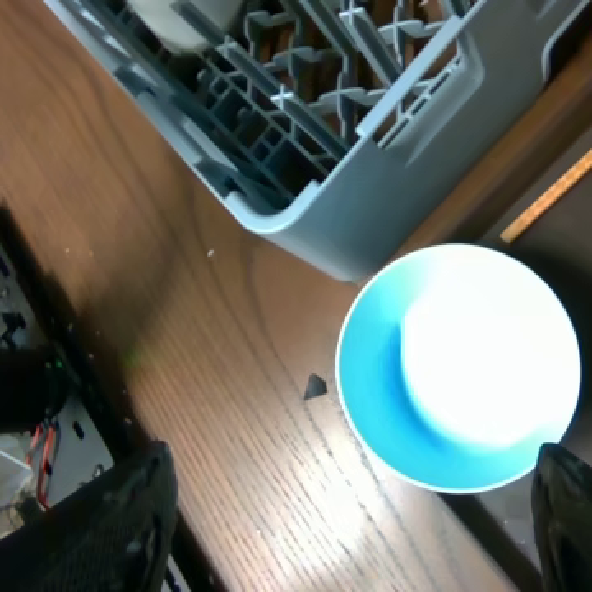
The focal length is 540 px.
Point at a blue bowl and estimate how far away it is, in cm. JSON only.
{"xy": [462, 277], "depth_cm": 28.4}
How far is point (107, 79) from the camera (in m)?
0.464
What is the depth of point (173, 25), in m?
0.350
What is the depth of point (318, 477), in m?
0.331
